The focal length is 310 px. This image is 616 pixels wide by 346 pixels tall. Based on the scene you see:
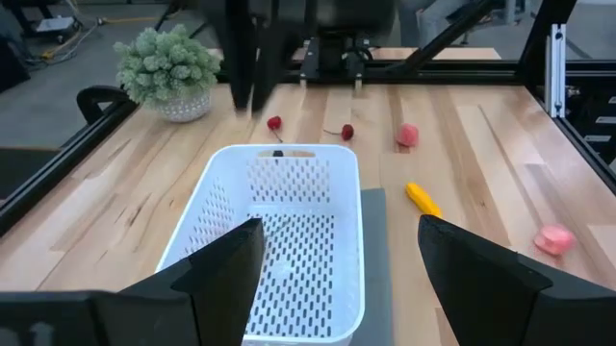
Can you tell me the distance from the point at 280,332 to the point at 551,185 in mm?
368

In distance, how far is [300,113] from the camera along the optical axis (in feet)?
1.775

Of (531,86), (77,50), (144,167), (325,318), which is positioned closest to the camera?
(325,318)

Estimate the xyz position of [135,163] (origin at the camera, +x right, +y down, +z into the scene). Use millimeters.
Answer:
(-261, -18, 460)

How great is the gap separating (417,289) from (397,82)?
0.428 meters

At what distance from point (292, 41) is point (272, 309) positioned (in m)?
0.227

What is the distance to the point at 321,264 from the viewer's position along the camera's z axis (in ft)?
1.029

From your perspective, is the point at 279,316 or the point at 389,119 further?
the point at 389,119

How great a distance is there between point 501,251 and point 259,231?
0.220 ft

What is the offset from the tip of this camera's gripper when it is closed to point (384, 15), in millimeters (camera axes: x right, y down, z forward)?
(34, -115, 75)

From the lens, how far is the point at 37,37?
347.8cm

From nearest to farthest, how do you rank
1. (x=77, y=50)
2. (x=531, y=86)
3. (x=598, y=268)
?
(x=598, y=268) < (x=531, y=86) < (x=77, y=50)

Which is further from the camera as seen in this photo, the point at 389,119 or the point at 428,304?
the point at 389,119

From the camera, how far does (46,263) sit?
0.338 metres

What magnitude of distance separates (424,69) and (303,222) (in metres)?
0.429

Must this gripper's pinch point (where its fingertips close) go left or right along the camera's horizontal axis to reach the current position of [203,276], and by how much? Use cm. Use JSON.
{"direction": "left", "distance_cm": 3.3}

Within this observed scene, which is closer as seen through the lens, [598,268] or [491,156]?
[598,268]

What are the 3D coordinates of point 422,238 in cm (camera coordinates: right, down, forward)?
(3.7, 2.1, 10.5)

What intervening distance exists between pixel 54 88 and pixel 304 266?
344.0 cm

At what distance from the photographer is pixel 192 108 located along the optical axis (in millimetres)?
513

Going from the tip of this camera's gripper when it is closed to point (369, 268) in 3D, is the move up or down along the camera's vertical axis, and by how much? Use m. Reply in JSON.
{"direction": "down", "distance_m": 0.073}

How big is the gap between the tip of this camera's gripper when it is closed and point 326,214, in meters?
0.254

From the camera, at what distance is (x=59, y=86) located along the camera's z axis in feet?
9.145

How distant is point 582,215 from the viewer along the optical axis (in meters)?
0.349

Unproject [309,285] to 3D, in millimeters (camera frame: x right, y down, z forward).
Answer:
(-2, 105, 298)

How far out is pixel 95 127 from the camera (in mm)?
521

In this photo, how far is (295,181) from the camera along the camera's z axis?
35.3 centimetres
